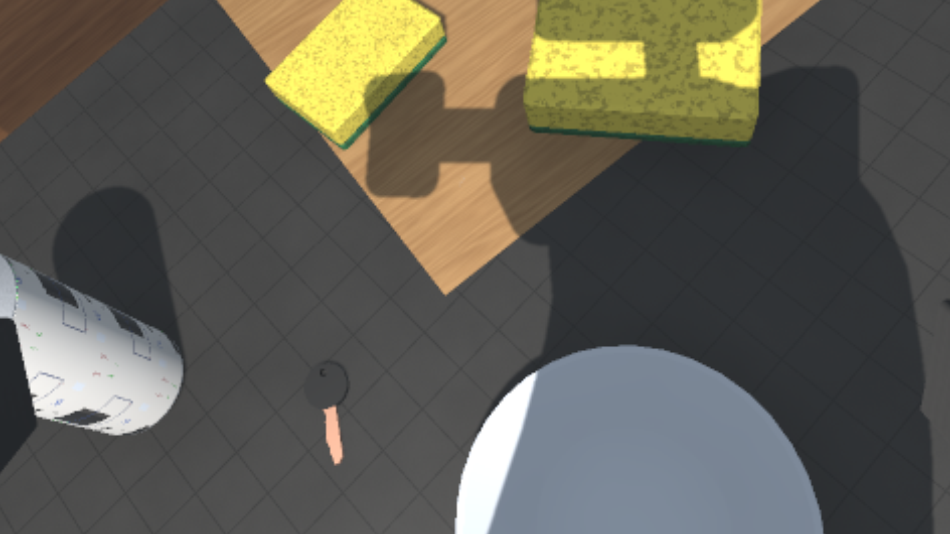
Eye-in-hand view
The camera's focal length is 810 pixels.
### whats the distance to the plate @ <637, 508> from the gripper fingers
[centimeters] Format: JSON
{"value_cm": 28.5}

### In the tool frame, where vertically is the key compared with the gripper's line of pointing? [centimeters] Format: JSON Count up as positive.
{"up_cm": -17.9}

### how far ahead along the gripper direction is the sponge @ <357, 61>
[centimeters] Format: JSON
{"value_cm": 35.5}

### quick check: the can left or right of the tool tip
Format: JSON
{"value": "left"}

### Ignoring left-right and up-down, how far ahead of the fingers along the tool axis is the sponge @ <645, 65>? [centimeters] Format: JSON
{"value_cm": 31.2}

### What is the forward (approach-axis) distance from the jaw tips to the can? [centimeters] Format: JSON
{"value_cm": 19.4}

